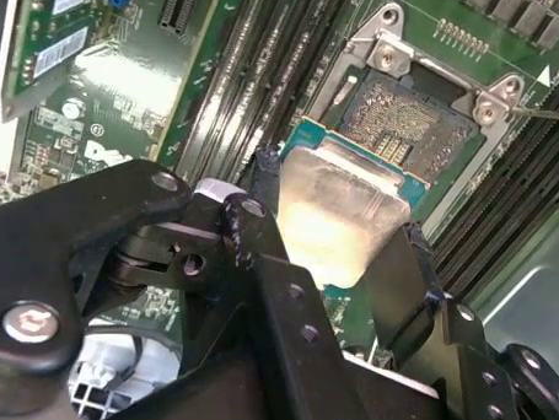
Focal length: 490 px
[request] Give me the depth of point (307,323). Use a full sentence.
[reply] The z-distance from the camera to point (307,323) is 7.9 centimetres.
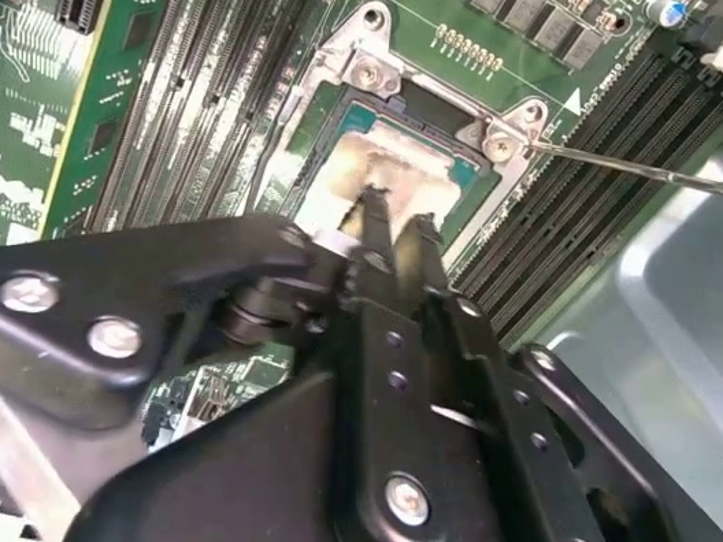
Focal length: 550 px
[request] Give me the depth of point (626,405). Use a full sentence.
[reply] The z-distance from the camera to point (626,405) is 17.5 centimetres.
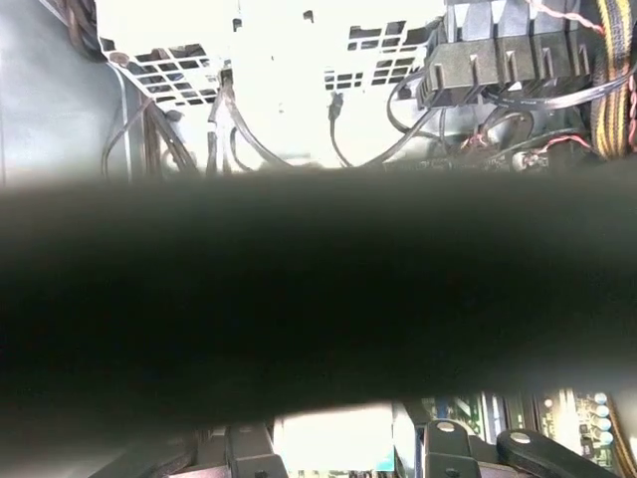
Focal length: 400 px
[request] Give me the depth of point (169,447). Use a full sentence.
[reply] The z-distance from the camera to point (169,447) is 11.8 centimetres.
